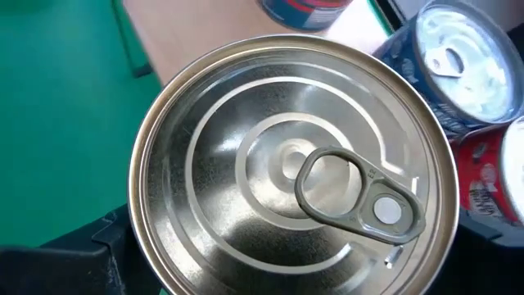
<question>How far do you have to raise or lower the gripper, in its own frame, to point straight at the gold-lidded tin at pixel (295, 171)? A rough figure will do. Tell me briefly.</question>
<answer>2 cm up.</answer>
<question>Range to the gold-lidded tin at pixel (295, 171)? A rough figure will do. Tell me briefly.</question>
<answer>Depth: 8 cm.</answer>
